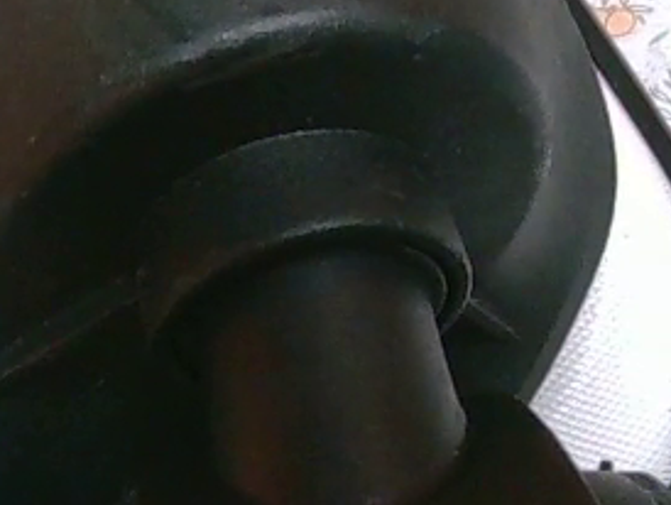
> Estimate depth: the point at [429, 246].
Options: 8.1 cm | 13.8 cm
8.1 cm
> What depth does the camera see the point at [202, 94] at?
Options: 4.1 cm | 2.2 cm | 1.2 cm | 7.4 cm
7.4 cm
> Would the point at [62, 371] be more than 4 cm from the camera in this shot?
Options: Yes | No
Yes
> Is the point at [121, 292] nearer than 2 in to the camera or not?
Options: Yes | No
No
